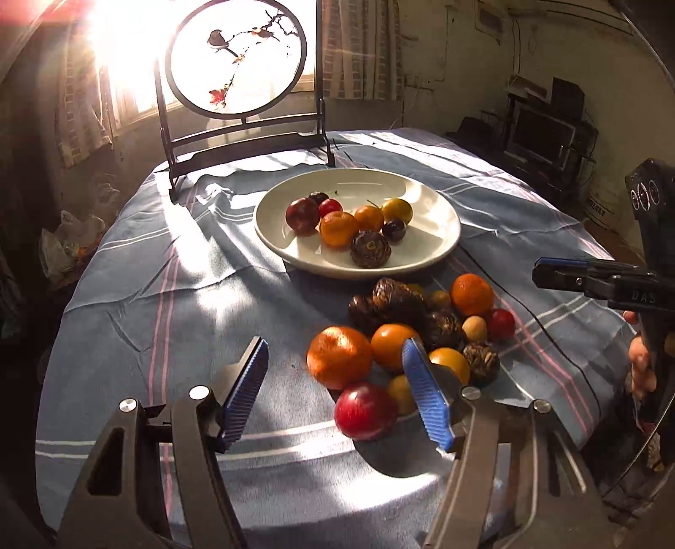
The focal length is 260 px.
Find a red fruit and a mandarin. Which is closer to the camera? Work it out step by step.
Red fruit: pixel (366, 410), depth ≈ 13.5 cm
Mandarin: pixel (338, 229), depth ≈ 27.5 cm
Compare the depths: 13.5 < 27.5
Answer: red fruit
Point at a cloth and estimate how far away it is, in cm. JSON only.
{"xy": [169, 296], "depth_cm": 24.2}
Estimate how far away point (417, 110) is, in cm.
118.0
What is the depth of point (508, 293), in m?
0.242
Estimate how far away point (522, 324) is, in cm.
20.9
